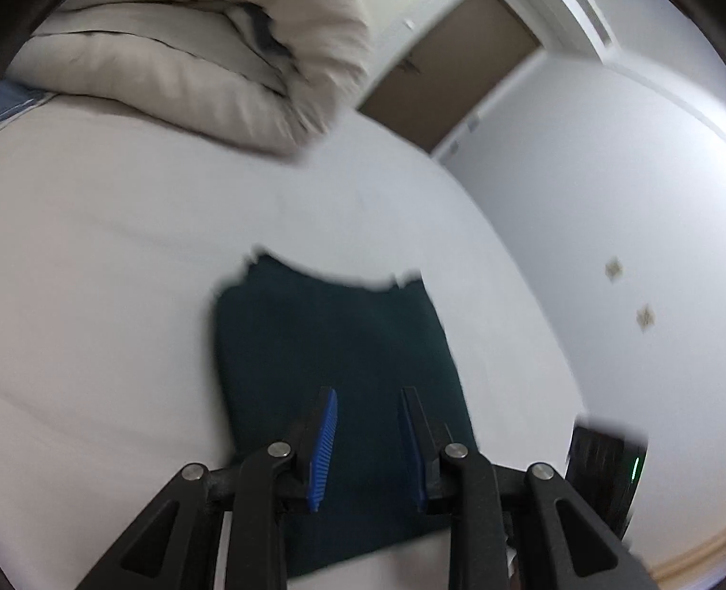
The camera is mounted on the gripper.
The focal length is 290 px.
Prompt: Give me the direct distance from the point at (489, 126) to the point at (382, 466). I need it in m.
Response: It's about 3.096 m.

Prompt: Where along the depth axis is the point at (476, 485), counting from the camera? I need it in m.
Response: 0.058 m or so.

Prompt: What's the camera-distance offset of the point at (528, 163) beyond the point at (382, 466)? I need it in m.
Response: I'd say 1.693 m.

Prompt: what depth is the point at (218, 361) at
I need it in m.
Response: Roughly 0.212 m.

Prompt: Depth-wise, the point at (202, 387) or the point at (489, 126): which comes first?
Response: The point at (202, 387) is closer to the camera.

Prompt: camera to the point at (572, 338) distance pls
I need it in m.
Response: Roughly 1.384 m from the viewpoint.

